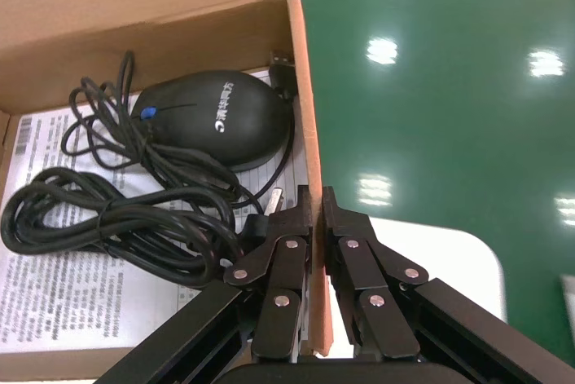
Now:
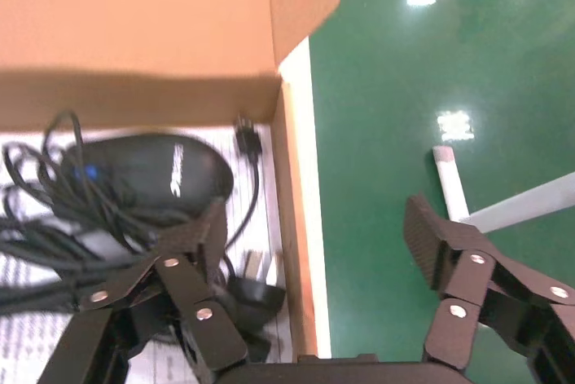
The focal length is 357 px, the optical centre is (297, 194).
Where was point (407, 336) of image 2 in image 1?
out of view
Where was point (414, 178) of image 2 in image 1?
[541, 307]
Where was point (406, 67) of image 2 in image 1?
[540, 196]
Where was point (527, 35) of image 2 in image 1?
out of view
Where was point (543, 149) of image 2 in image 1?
out of view
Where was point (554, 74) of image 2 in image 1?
out of view
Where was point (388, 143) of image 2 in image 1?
[517, 268]
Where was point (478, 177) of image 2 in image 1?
out of view
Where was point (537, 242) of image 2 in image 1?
out of view
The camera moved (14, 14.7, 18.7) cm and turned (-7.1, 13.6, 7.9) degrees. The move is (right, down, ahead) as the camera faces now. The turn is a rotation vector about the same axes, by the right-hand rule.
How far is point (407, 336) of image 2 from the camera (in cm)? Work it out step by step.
Same point in image 1: out of view, so can't triangulate
Estimated depth ≈ 84.0 cm
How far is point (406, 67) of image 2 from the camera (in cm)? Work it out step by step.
Same point in image 1: (540, 196)
Lens distortion: small
With the camera's turn undone = (540, 196) rotated by (7.1, -13.6, -7.9) degrees = (429, 129)
Shift in y = 129 - 67 = 62 px
Pixels from centre = 129 - 194 = -65 px
Depth = (focal length * move down - pixels from centre * move ahead) / shift = (357 * 14.7 - (-65) * 18.7) / 62 = (5247.9 - (-1215.5)) / 62 = 6463.4 / 62 = 104.2 cm
